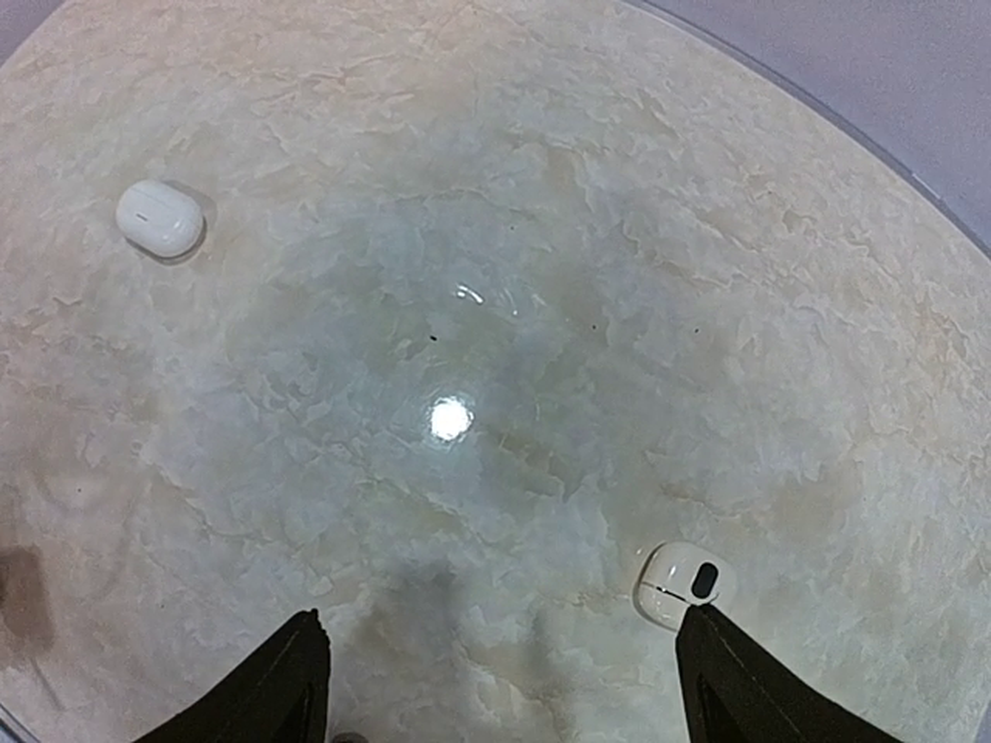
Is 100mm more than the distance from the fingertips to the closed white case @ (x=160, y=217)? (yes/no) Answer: no
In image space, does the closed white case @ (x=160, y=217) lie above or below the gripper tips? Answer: above
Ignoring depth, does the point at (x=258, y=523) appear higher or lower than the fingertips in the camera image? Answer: higher
